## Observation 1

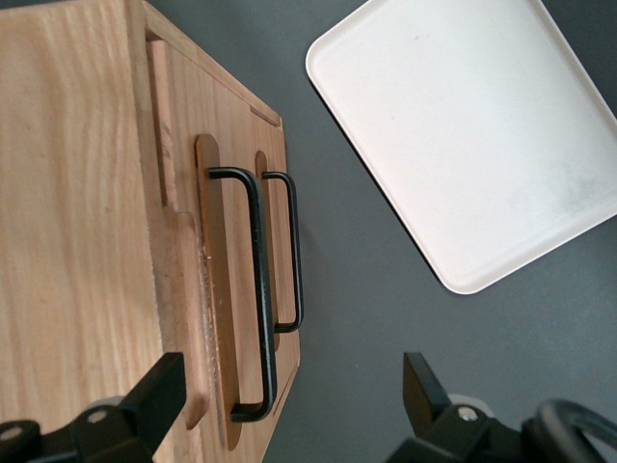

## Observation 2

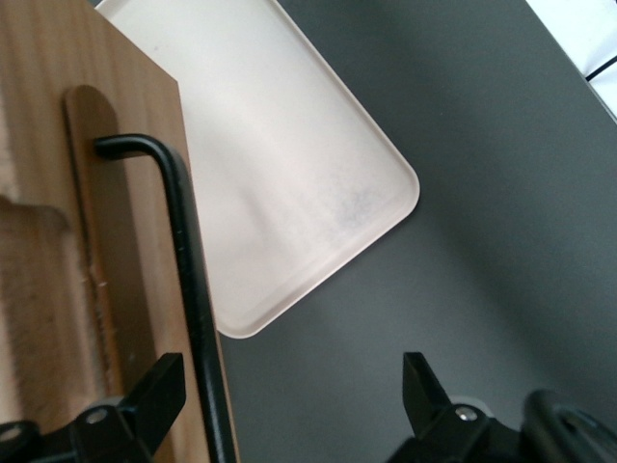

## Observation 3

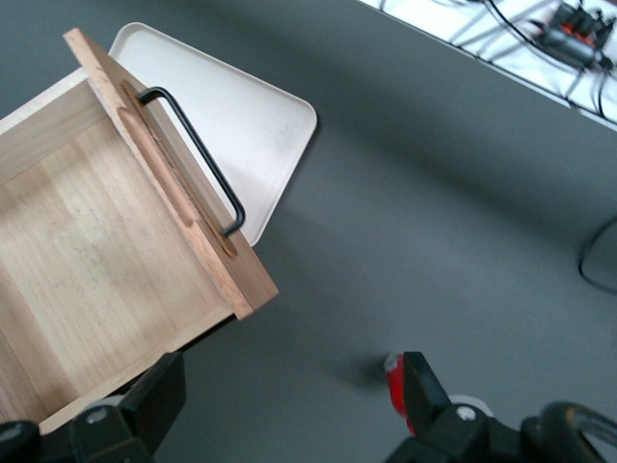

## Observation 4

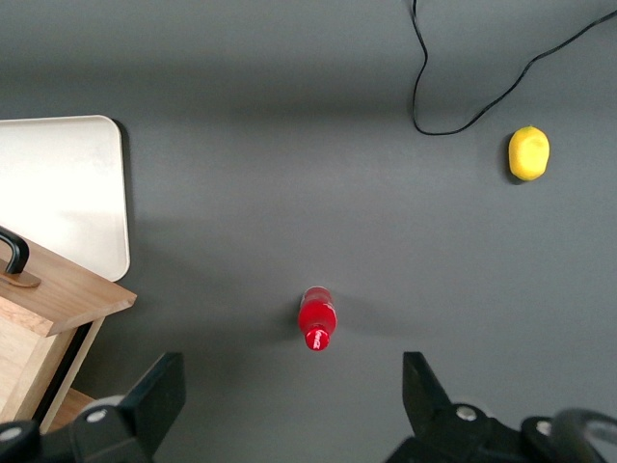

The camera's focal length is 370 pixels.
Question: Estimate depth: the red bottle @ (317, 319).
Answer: 46.0 centimeters

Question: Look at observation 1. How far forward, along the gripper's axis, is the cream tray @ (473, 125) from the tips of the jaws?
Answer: 32.5 centimeters

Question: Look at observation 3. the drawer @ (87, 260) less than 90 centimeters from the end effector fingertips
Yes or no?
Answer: Yes

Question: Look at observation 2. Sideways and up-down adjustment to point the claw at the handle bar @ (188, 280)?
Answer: Left by 3.8 centimeters; up by 3.6 centimeters

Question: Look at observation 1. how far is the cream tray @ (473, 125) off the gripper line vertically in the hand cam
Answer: Up by 14.4 centimeters

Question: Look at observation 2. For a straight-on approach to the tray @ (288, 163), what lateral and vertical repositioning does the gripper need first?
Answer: Left by 1.8 centimeters; up by 9.4 centimeters

